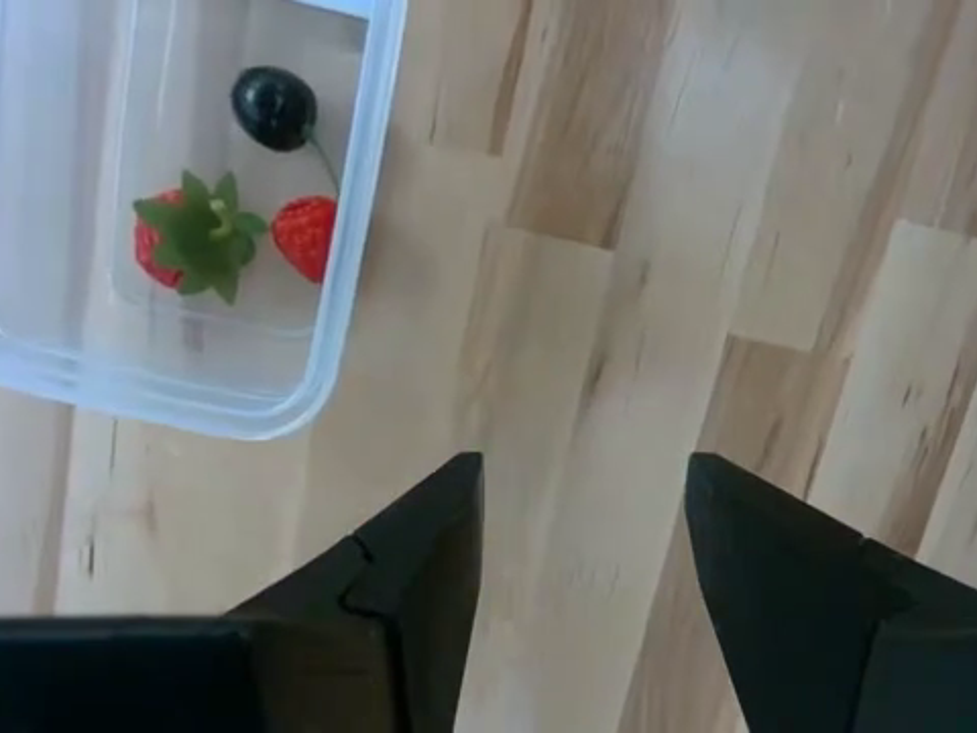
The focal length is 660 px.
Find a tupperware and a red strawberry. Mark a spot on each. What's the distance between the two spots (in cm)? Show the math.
Tupperware: at (66, 92), depth ≈ 22.0 cm
Red strawberry: at (304, 220), depth ≈ 20.9 cm
Difference in the image plane ≈ 9.6 cm
Depth difference = 22.0 − 20.9 = 1.1 cm
Total distance = √(difference in the image plane² + depth difference²) = √(9.6² + 1.1²) = 9.7 cm
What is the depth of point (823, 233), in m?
0.220
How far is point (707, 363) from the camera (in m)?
0.227
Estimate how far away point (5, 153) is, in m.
0.223
